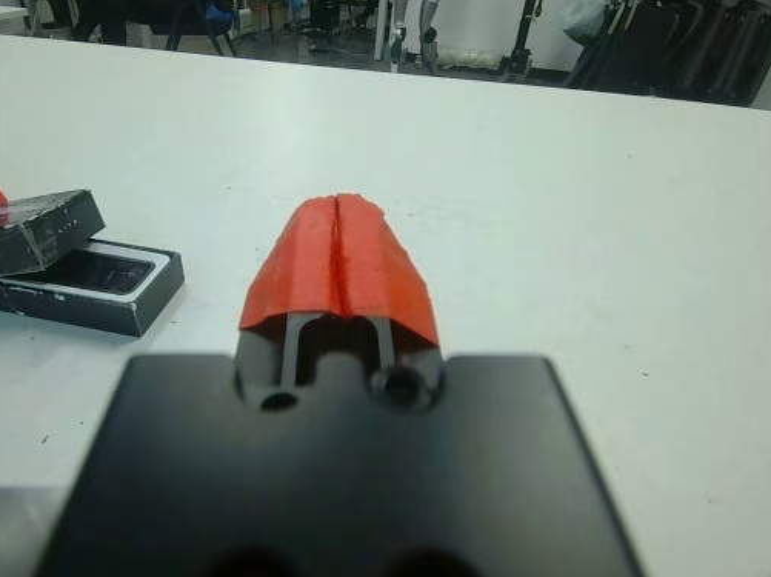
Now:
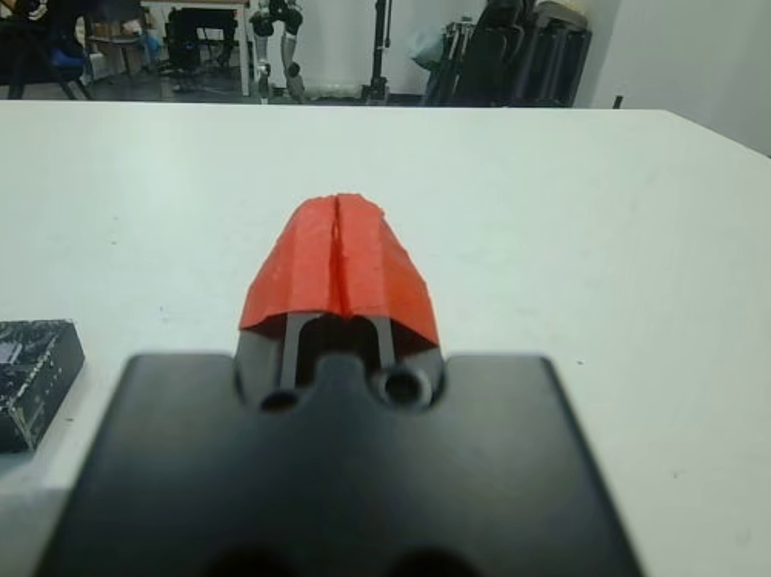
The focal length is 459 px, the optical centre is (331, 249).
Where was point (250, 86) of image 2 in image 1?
[382, 50]
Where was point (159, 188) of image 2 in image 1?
[273, 143]
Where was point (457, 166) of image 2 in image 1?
[571, 155]
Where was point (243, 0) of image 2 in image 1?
out of view
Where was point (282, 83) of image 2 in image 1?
[416, 49]
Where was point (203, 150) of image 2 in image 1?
[319, 112]
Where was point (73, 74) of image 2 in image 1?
[222, 28]
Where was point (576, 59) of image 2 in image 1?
[766, 47]
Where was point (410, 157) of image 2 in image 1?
[521, 140]
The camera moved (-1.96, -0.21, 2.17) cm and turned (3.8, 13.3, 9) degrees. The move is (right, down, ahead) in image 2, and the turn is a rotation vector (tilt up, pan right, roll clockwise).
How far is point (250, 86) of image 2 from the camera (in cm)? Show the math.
Same point in image 1: (382, 50)
Lens distortion: small
Without the rotation = (382, 50) rotated by (-3.8, -13.3, -9) degrees = (246, 87)
Shift in x = 246 - 250 = -4 px, too small to triangulate
Depth by eye ≈ 344.8 cm
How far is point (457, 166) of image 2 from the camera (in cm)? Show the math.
Same point in image 1: (571, 155)
Lens distortion: small
Without the rotation = (571, 155) rotated by (-3.8, -13.3, -9) degrees = (433, 168)
Shift in x = 433 - 457 = -24 px
Pixels from centre = 433 - 331 = 102 px
Depth = (focal length × move right - pixels from centre × move ahead) / shift = (459 × (-1.96) - 102 × 2.17) / (-24) = (-899.64 - 221.34) / (-24) = -1120.98 / (-24) = 46.7 cm
